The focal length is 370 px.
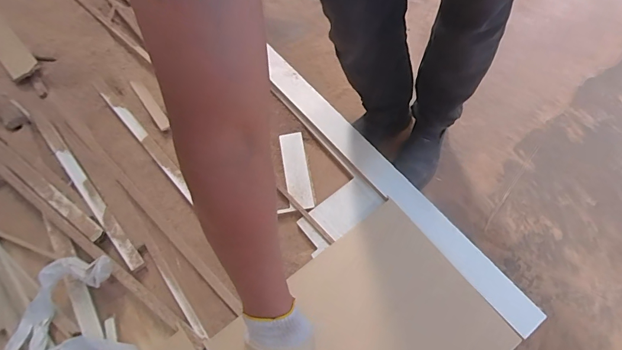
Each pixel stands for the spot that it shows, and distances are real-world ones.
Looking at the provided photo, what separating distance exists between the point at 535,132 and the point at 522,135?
3.5 centimetres

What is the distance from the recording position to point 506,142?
3.147 feet

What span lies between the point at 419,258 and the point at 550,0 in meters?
1.022

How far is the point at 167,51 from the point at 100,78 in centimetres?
77.9

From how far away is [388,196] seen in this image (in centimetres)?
74.9

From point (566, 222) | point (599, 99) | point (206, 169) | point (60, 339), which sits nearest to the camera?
point (206, 169)

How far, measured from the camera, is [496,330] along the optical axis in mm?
625

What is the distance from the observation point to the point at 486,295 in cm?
66.0

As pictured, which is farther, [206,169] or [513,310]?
[513,310]

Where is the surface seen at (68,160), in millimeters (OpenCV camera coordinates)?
(-532, -28, 851)

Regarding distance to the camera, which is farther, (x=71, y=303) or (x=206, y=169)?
(x=71, y=303)

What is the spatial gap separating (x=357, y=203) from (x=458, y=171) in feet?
1.104

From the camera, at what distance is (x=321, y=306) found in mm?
648

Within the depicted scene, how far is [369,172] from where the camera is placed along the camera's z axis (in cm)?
78.4

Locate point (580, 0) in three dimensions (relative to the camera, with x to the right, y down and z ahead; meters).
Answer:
(0.871, -0.557, 1.183)

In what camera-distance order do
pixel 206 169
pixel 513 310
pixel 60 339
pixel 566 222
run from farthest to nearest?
1. pixel 566 222
2. pixel 60 339
3. pixel 513 310
4. pixel 206 169

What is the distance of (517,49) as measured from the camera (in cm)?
108.0

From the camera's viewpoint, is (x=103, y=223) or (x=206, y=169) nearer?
(x=206, y=169)

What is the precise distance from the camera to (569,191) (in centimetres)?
90.4

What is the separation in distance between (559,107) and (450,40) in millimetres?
548

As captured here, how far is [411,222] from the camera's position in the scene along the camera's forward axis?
0.722 m

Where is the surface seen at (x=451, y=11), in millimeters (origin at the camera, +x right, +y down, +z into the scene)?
(239, -273, 630)

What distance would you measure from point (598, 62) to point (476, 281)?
844 mm
